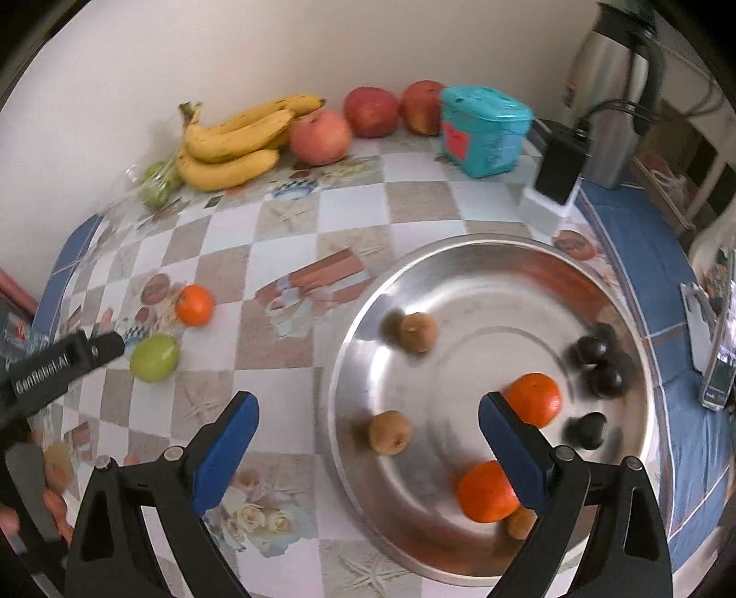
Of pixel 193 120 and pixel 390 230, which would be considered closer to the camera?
pixel 390 230

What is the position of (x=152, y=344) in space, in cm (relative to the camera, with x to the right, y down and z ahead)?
(-18.0, 2.3, 18.7)

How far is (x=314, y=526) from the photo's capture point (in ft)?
0.482

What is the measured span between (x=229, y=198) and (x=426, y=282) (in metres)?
0.263

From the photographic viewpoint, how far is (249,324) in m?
0.218

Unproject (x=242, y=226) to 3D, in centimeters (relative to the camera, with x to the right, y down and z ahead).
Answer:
(-13.1, -9.5, 26.7)

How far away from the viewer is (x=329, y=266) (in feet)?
0.758

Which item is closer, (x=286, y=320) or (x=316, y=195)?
(x=286, y=320)

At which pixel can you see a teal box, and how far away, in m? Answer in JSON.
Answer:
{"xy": [483, 131], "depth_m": 0.208}

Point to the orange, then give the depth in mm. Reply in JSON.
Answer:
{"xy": [194, 304], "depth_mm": 203}

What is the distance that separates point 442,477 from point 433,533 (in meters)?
0.038

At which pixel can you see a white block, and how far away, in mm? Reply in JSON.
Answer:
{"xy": [546, 211], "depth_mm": 208}

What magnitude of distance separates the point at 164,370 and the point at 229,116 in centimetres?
39.3

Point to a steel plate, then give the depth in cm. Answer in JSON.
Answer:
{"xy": [460, 272], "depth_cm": 19.8}

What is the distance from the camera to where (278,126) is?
267 millimetres

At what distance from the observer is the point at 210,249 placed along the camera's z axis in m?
0.261

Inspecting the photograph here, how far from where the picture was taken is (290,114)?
0.269 m

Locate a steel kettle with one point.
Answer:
(606, 83)

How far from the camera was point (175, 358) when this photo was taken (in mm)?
200

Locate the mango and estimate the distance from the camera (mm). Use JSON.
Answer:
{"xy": [153, 358], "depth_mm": 183}

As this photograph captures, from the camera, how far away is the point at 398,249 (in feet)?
0.756

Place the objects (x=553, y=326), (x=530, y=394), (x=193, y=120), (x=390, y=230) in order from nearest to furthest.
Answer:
(x=530, y=394)
(x=553, y=326)
(x=390, y=230)
(x=193, y=120)

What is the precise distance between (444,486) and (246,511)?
139 millimetres
